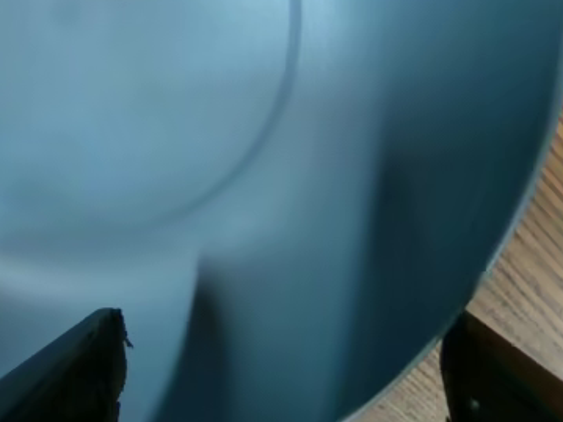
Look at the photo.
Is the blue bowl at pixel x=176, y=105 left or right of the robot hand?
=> left
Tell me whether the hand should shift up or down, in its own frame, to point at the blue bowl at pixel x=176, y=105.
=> up
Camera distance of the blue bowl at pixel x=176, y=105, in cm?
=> ~12.9 cm
